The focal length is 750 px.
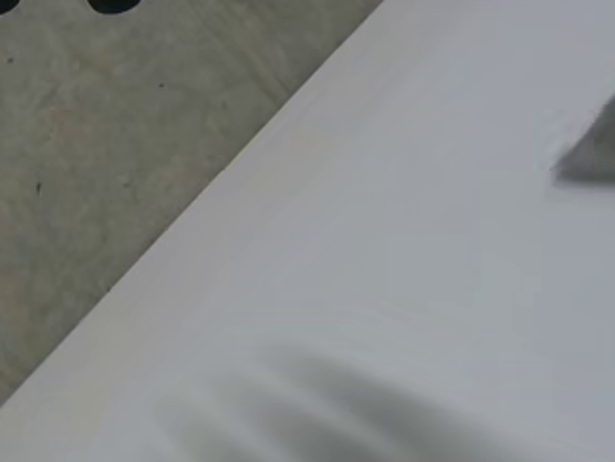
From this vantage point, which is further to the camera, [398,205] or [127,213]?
[127,213]

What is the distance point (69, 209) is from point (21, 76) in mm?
107

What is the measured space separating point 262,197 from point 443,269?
8.86 inches

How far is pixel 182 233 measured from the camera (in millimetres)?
580

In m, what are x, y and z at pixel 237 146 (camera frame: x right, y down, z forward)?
(-0.062, -0.073, 0.646)

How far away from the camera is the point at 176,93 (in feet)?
2.02

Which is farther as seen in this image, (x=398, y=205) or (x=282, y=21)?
(x=282, y=21)

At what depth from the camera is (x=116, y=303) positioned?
562 mm

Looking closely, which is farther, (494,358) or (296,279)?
(296,279)

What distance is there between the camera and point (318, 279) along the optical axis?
1.246ft

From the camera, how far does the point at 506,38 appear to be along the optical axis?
1.497 ft

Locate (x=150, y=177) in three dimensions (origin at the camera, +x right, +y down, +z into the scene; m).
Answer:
(-0.131, -0.045, 0.610)

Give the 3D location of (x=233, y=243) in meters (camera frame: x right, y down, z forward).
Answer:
(-0.050, 0.008, 0.494)

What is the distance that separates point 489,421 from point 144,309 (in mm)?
320

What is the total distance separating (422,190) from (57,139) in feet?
1.05

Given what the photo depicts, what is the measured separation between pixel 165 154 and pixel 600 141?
0.38 m

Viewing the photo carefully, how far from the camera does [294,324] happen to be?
0.36 metres

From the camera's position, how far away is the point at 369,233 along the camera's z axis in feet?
1.25

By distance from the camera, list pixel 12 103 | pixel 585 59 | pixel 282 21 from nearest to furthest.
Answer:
pixel 585 59, pixel 12 103, pixel 282 21

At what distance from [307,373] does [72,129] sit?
0.34 metres

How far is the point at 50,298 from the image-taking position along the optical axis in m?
0.57

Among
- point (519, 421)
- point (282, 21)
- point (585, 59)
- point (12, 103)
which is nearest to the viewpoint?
point (519, 421)

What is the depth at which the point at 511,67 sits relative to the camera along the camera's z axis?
42.2 centimetres
